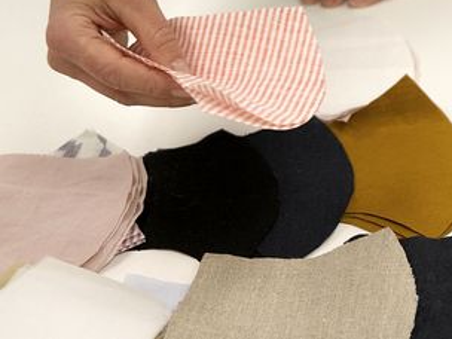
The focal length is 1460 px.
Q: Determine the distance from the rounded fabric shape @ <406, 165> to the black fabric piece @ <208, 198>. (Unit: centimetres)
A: 14.6 centimetres
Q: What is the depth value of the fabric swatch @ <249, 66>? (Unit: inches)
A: 40.7 inches
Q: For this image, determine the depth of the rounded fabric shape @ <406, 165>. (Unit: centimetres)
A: 107.1 centimetres
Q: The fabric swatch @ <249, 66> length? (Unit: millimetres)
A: 153 millimetres
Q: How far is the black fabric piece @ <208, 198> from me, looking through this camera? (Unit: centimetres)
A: 104.3 centimetres
